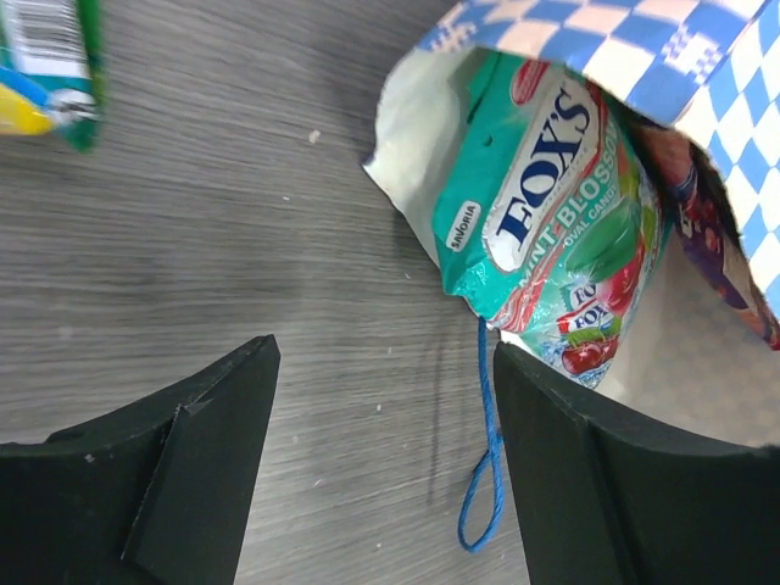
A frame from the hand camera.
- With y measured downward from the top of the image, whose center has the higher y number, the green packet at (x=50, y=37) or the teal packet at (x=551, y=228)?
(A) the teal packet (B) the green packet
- A
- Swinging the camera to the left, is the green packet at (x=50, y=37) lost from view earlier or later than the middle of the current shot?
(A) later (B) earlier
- A
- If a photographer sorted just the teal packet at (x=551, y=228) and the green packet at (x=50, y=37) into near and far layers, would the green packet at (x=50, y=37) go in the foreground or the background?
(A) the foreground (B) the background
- A
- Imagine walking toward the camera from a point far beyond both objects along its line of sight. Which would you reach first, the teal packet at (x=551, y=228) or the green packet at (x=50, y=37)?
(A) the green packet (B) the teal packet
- B
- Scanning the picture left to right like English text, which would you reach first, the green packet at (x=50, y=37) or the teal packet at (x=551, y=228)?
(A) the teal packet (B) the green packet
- B
